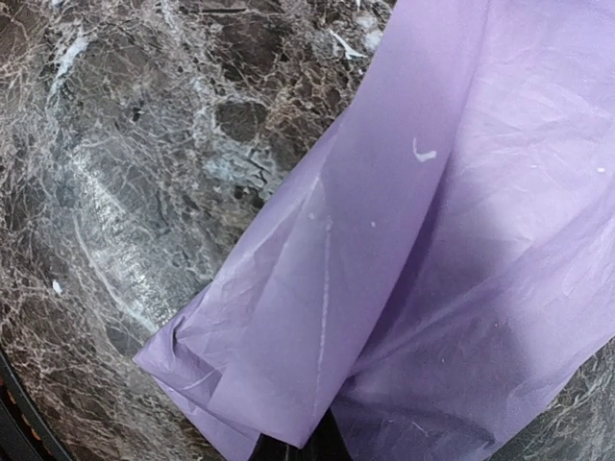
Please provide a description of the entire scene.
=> A thin, wrinkled purple sheet is partly folded over itself and covers much of the right side of the view. Beneath it is a glossy brown and grey surface with pale, marble-like veins. Dark objects are partly visible at the bottom edge and in the lower left corner.
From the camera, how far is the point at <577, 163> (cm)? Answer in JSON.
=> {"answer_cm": 11.0}
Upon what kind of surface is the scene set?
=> The scene is set on a dark, marble-patterned surface.
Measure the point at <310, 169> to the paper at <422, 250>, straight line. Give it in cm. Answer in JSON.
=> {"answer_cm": 4.7}
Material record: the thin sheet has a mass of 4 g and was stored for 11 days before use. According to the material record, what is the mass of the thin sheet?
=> The recorded mass of the thin sheet is 4 g.
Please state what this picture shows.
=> The picture shows a thin, creased purple sheet of material, partly folded over itself, lying on a marbled surface.
